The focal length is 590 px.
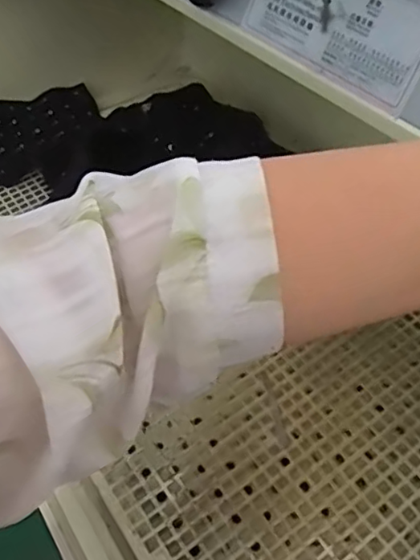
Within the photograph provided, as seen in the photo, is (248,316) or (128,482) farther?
(128,482)

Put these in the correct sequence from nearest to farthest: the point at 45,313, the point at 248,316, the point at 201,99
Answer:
1. the point at 45,313
2. the point at 248,316
3. the point at 201,99

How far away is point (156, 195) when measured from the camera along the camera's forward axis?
9.59 inches

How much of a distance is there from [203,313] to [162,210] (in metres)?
0.045

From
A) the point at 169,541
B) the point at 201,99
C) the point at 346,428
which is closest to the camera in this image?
the point at 169,541

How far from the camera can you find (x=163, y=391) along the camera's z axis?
11.00 inches

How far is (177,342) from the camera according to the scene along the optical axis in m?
0.247

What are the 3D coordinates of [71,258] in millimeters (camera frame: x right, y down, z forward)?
(-54, -9, 229)

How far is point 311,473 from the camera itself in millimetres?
544

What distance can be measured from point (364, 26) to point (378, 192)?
0.237m

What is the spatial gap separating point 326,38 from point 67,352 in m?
0.328

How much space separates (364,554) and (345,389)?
146 mm

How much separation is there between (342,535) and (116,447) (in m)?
0.313

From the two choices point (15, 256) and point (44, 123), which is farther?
point (44, 123)

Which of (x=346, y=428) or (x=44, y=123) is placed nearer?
(x=346, y=428)

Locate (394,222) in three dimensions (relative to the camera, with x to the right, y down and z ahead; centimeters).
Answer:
(6.9, -2.2, 22.1)

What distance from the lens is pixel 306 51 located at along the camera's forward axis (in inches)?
17.52

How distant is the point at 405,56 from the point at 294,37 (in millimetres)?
99

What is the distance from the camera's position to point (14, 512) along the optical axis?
0.852ft

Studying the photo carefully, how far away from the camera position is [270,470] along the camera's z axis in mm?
545

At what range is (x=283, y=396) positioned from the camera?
588mm

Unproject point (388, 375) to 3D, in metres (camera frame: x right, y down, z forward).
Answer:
(0.176, 0.092, 0.606)

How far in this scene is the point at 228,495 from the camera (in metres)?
0.528
